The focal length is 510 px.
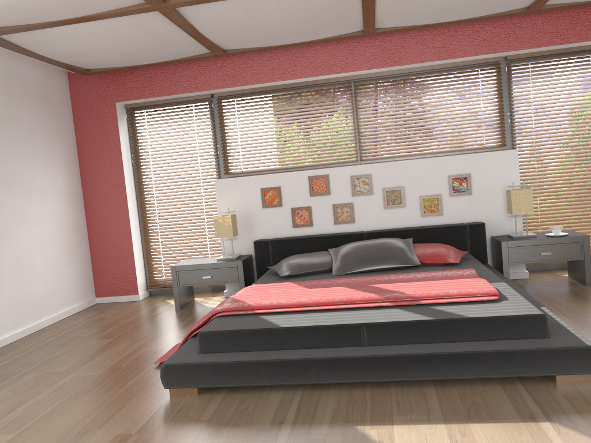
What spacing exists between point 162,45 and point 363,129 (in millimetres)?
2096

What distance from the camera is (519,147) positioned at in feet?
16.2

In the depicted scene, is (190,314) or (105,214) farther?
(105,214)

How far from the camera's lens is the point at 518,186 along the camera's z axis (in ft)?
14.8

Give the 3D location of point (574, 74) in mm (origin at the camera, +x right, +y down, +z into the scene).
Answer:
(2620, -1379, 4806)

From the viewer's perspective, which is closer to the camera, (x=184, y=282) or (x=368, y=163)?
(x=184, y=282)

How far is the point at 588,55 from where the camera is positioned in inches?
190

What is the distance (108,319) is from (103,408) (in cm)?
215

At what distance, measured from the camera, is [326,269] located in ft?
14.1

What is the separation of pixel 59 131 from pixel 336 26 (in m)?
2.95

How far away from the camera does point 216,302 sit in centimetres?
502

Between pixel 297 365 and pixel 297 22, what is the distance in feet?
8.69

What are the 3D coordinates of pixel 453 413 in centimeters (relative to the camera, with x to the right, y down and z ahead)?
(70, 85, 227)

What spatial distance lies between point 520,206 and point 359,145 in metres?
1.62

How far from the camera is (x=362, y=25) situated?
173 inches

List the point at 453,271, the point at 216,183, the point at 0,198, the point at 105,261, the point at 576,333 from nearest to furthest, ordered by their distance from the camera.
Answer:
the point at 576,333 < the point at 453,271 < the point at 0,198 < the point at 216,183 < the point at 105,261

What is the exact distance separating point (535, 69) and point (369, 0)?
6.97 ft

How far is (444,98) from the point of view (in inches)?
199

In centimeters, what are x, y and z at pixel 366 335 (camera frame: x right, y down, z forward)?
(37, 60, 271)

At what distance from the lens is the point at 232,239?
16.2 ft

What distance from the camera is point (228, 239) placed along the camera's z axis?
495 cm

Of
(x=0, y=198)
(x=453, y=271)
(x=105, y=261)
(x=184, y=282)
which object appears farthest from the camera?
(x=105, y=261)

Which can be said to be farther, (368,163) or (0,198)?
(368,163)
